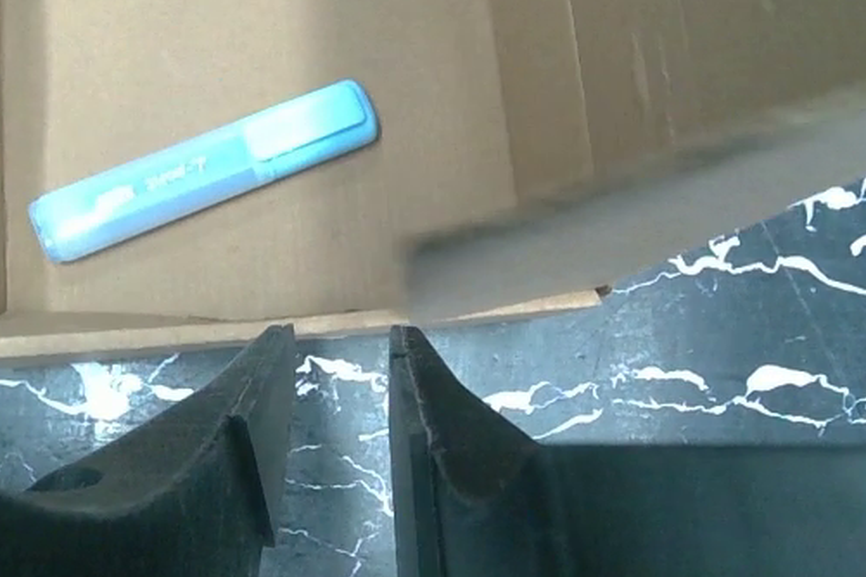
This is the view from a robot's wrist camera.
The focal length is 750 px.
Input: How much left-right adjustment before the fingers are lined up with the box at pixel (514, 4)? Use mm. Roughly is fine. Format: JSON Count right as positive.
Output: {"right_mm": 58}
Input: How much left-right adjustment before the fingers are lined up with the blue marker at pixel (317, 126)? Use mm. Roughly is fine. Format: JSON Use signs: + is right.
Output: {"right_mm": -11}
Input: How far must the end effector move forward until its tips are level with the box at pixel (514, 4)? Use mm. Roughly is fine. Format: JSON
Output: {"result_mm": 152}
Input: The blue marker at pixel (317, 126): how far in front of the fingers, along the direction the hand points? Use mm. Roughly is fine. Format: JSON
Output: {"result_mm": 114}
